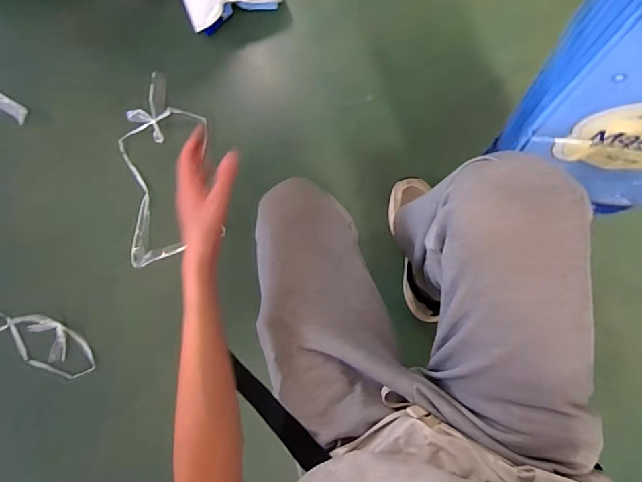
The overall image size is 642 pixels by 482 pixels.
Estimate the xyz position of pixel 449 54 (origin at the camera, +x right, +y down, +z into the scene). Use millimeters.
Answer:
(267, -389, 835)

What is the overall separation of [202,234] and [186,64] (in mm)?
565

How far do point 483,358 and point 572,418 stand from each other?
9.4 centimetres

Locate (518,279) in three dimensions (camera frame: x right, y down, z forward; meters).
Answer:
(0.161, 0.032, 0.328)

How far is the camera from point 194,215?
45.8cm

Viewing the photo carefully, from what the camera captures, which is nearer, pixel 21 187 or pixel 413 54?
pixel 413 54

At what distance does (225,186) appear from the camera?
458 millimetres

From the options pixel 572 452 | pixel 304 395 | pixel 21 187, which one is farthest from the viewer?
pixel 21 187

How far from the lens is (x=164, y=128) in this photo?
2.774 feet

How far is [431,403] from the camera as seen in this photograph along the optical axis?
0.46 metres

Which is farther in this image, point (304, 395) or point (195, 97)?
point (195, 97)

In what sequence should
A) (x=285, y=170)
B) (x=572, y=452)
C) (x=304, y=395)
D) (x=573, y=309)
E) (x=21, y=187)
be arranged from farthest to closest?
1. (x=21, y=187)
2. (x=285, y=170)
3. (x=304, y=395)
4. (x=572, y=452)
5. (x=573, y=309)

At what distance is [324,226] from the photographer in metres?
0.59

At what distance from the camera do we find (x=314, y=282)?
547 mm

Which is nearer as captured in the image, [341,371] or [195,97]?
[341,371]

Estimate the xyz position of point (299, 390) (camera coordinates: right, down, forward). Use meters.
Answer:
(-0.028, 0.190, 0.502)

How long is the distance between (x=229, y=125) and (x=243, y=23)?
0.745ft

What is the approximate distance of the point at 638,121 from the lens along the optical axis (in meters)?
0.35

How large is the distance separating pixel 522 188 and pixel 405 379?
26.0cm

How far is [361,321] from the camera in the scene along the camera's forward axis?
549mm

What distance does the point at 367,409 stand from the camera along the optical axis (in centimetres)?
48.1

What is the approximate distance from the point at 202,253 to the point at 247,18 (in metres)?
0.63

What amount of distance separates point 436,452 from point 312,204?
0.35 meters
